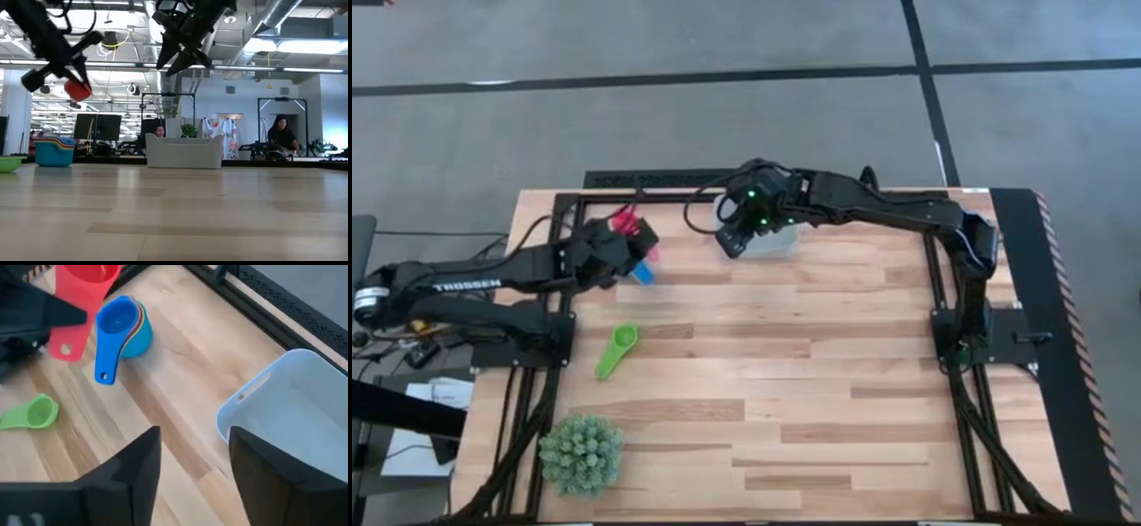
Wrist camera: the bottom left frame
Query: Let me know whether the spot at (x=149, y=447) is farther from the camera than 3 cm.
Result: Yes.
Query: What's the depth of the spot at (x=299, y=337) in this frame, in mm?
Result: 338 mm.
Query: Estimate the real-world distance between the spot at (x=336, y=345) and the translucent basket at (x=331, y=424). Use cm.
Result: 42.3 cm.
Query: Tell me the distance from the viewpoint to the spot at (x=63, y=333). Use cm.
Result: 21.4 cm.
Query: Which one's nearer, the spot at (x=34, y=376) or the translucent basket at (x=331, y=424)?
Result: The translucent basket at (x=331, y=424).
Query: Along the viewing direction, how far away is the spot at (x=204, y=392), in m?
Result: 0.352 m.
